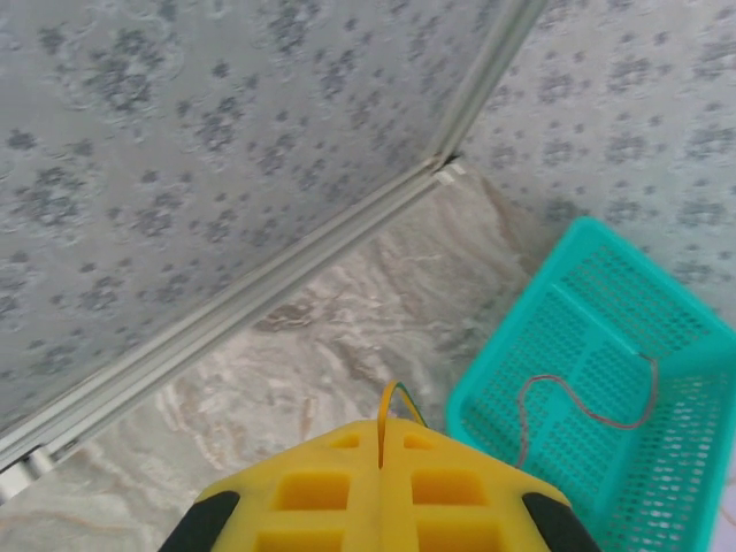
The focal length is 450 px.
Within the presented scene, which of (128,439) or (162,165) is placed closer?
(162,165)

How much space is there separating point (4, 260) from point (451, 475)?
11.96 inches

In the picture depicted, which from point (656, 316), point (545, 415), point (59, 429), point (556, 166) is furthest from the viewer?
point (556, 166)

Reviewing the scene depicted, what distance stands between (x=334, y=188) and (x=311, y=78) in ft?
0.690

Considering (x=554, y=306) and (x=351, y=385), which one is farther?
(x=554, y=306)

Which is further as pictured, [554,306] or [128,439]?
[554,306]

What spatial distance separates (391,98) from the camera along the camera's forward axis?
1.592 feet

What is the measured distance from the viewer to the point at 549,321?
0.596m

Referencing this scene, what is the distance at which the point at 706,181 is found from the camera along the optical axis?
20.06 inches

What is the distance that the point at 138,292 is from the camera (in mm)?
405

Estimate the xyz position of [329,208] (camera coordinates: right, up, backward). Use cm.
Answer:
(-5.9, 9.1, -60.2)

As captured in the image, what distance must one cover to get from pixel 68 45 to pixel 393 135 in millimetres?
410

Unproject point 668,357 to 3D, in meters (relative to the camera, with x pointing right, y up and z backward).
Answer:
(0.387, -0.105, -0.586)

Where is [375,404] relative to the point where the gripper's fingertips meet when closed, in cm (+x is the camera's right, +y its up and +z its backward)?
(0.1, -10.2, -39.2)

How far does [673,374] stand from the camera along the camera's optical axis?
1.896 feet

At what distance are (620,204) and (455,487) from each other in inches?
24.45

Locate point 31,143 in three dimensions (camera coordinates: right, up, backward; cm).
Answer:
(-17.0, 6.7, -22.2)

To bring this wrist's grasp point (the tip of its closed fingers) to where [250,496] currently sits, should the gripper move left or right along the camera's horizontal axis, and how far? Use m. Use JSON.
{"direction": "left", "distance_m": 0.019}

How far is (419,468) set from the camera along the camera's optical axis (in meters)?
0.071

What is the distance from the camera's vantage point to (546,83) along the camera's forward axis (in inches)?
22.56

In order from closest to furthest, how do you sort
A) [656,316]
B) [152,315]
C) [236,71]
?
1. [236,71]
2. [152,315]
3. [656,316]

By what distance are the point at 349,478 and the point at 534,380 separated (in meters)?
0.523

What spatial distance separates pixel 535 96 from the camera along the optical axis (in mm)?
593

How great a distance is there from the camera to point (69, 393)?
0.429 meters

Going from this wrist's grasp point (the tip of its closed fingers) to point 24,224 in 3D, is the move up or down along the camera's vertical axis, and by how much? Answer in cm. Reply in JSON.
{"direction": "up", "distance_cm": 6.5}

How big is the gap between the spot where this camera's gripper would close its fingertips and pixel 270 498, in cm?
3.4

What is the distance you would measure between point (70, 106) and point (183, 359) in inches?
11.42
